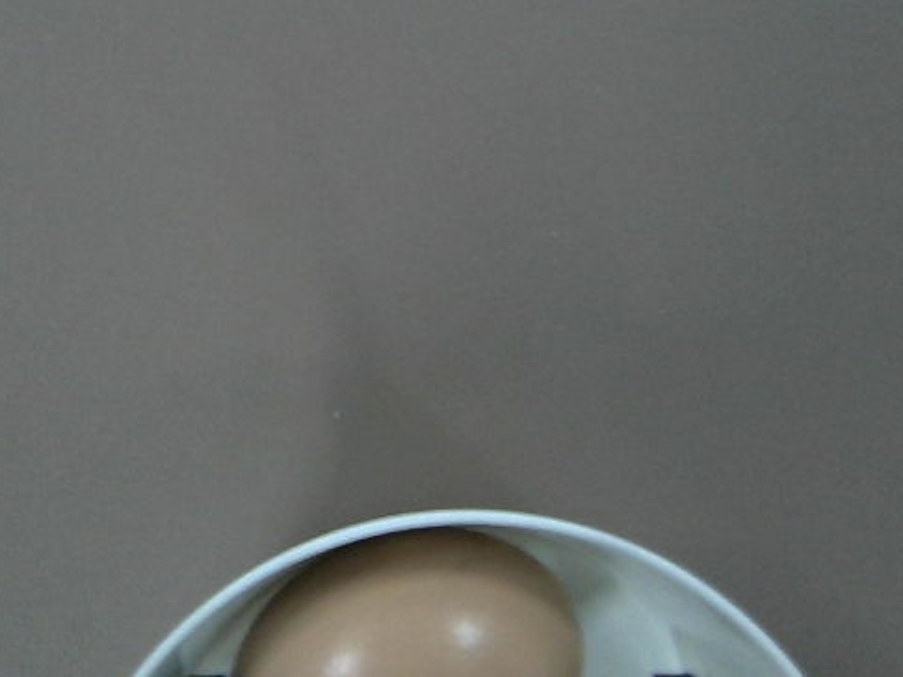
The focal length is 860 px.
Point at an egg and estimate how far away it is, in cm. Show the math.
Position in the image: (435, 601)
Edges: (268, 602), (571, 602)
Span in pixels = 571 - 268 = 303 px
True span: about 5.3 cm
Distance from the camera = focal length * true span / span in pixels = 860 * 5.3 / 303 = 15.0 cm
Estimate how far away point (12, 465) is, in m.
0.175
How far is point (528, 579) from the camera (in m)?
0.147
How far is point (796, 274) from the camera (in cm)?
17.9
